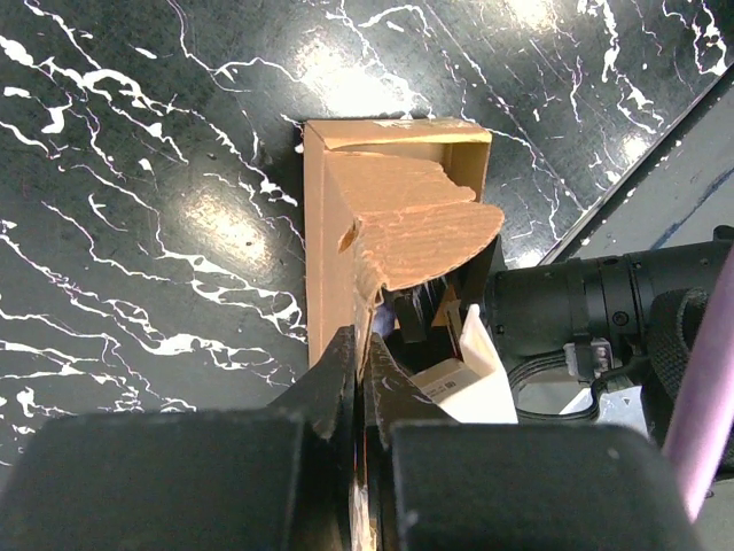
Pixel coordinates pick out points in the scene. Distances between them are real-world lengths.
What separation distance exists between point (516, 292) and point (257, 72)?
188mm

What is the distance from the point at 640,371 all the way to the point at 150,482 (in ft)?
0.609

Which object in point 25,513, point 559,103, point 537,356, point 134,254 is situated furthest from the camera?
point 559,103

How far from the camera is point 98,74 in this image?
0.237 m

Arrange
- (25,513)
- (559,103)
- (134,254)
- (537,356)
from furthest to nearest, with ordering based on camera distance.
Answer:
1. (559,103)
2. (134,254)
3. (537,356)
4. (25,513)

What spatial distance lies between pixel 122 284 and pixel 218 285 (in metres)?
0.059

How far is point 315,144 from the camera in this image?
9.62 inches

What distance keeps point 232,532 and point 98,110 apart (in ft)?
0.901

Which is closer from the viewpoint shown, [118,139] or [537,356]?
[537,356]

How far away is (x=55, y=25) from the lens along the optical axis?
0.740 feet

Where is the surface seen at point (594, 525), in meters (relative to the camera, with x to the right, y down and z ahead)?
(0.018, 0.019, 0.035)

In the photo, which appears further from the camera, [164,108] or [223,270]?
[223,270]

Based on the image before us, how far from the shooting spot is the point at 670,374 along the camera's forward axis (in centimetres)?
15.5

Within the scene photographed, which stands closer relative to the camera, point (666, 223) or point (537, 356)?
point (537, 356)

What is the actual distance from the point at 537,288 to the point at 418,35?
17.2 cm

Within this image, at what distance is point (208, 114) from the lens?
0.845ft

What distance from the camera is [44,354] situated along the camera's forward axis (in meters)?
0.288

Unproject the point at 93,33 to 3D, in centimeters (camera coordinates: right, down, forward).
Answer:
(-14.3, -12.8, 23.0)

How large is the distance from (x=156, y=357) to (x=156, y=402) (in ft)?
0.124

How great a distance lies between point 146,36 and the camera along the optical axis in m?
0.236

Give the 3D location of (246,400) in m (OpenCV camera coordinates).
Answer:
(-0.093, 0.091, 0.338)

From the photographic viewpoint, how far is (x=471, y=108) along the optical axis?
0.961ft

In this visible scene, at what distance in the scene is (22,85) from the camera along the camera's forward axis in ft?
0.760
